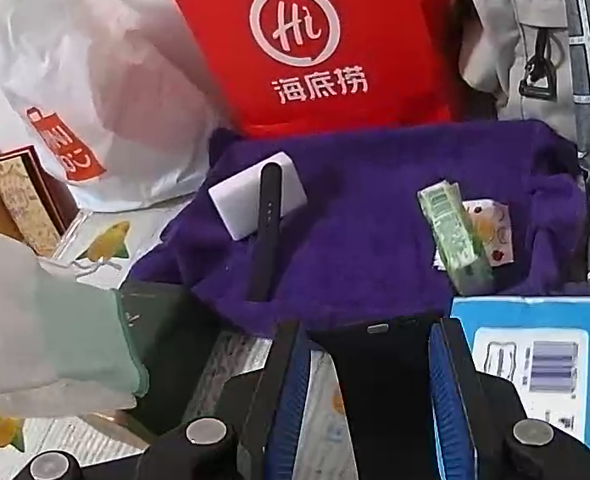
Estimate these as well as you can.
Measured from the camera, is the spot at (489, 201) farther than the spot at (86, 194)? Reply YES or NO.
NO

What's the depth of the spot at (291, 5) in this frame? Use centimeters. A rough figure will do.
Its depth is about 42 cm.

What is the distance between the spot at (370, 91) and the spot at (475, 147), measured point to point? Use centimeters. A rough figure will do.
Around 11 cm, point to point.

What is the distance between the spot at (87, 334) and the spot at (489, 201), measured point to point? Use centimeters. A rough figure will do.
That's roughly 31 cm.

